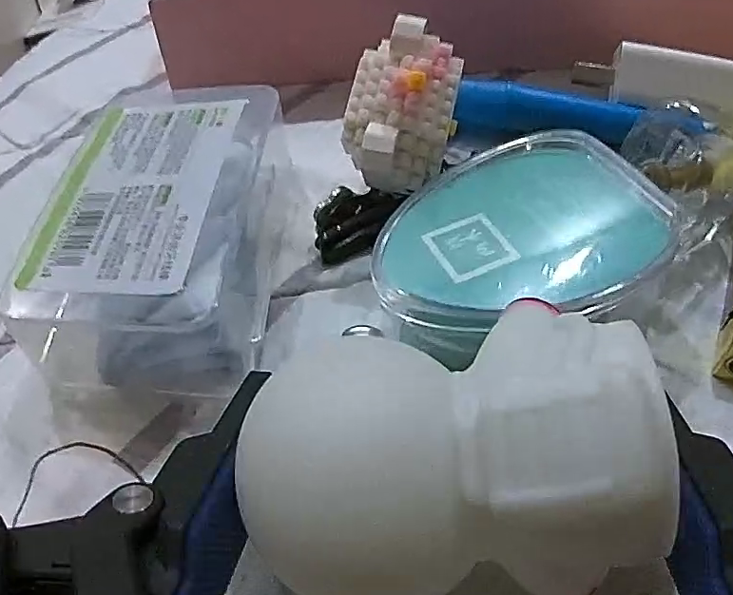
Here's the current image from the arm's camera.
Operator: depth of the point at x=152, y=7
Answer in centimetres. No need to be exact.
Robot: I'd say 19 centimetres.
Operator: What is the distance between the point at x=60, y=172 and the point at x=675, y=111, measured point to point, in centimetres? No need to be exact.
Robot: 21 centimetres or so.
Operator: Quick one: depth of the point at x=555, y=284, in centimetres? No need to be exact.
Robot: It's 11 centimetres away.
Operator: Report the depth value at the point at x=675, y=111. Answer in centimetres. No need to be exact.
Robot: 16 centimetres or so.
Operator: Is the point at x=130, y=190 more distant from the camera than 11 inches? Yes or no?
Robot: No
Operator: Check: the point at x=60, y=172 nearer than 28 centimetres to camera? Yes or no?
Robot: Yes
